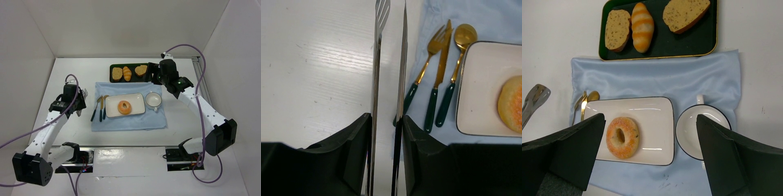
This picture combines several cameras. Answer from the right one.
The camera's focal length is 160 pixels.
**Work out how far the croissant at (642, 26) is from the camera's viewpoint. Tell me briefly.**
38.9 centimetres, roughly.

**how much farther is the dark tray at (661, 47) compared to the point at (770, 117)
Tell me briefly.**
9.1 centimetres more distance.

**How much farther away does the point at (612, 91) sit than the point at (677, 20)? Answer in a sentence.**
The point at (612, 91) is 7.2 centimetres farther back.

